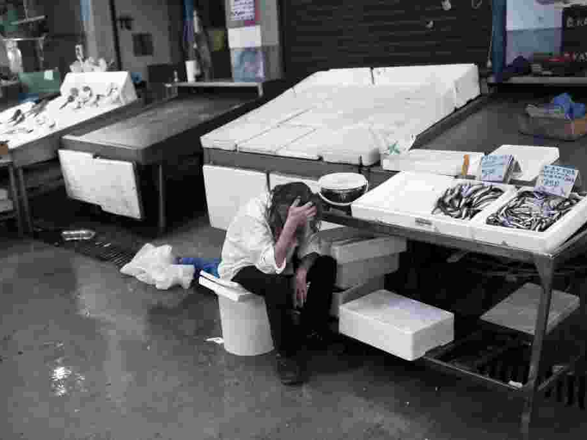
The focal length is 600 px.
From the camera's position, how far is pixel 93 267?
14.5 feet

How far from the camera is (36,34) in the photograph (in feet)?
21.3

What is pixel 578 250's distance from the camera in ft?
7.06

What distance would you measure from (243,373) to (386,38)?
2.81 metres

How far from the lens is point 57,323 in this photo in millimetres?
3495

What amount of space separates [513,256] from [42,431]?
6.45ft

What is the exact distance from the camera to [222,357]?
2995 millimetres

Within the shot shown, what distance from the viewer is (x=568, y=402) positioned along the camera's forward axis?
242 cm

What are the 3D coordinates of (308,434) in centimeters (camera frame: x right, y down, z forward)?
(6, 83, 233)

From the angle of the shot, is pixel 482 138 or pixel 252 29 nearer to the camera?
pixel 482 138

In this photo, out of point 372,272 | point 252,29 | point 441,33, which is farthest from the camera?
point 252,29

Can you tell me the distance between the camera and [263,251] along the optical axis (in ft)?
8.81

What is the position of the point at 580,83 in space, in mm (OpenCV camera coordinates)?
(1542, -733, 3211)

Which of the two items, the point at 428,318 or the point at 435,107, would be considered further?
the point at 435,107

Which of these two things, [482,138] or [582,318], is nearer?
[582,318]

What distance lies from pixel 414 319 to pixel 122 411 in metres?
1.29

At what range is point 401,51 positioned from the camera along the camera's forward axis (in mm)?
4425

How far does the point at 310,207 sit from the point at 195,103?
10.0 feet

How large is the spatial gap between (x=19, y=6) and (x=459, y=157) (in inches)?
240

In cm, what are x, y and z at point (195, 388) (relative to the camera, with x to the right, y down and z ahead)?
(-44, 76, 272)

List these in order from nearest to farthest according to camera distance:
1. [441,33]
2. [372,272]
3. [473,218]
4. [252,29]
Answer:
1. [473,218]
2. [372,272]
3. [441,33]
4. [252,29]

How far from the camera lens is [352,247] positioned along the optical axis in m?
2.80

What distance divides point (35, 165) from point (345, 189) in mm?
4556
